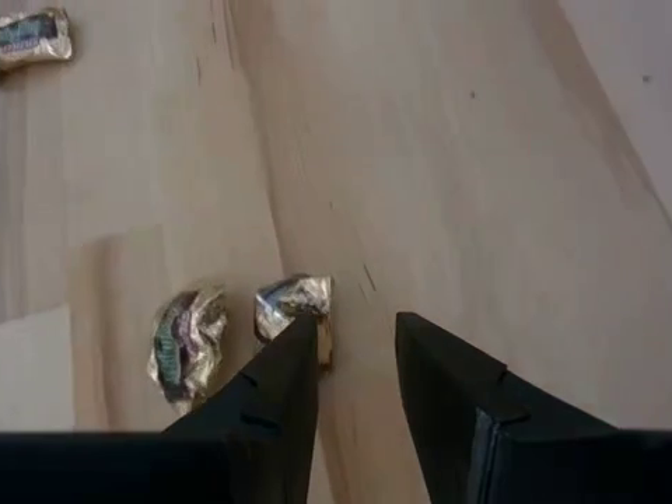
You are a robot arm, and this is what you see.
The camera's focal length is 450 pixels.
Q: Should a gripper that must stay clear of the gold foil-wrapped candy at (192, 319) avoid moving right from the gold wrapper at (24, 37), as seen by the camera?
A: yes
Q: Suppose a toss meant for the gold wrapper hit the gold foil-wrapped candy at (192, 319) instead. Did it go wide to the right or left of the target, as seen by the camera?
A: right
